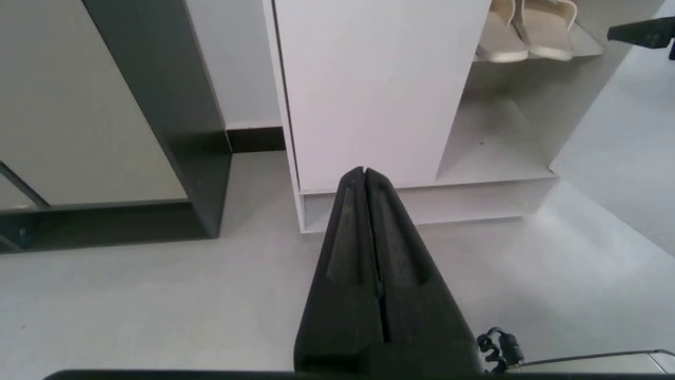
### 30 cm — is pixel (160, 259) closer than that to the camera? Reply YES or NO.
NO

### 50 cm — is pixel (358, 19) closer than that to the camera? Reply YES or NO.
YES

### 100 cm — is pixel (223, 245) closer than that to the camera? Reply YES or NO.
YES

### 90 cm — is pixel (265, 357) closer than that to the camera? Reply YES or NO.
YES

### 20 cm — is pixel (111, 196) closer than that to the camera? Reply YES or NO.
NO

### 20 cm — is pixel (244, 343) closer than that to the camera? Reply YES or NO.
NO

